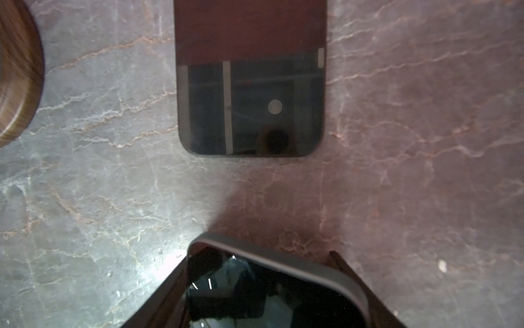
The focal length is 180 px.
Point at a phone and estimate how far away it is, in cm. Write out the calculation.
Location: (252, 47)
Edge pixels: (176, 78), (324, 78)
Span in the image = 324 − 176 = 148 px
Physical span ≈ 7.2 cm
Depth = focal length × physical span / span in the image = 180 × 7.2 / 148 = 8.8 cm
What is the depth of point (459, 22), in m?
0.09
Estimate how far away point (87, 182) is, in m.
0.10
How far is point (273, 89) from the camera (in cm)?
8.8
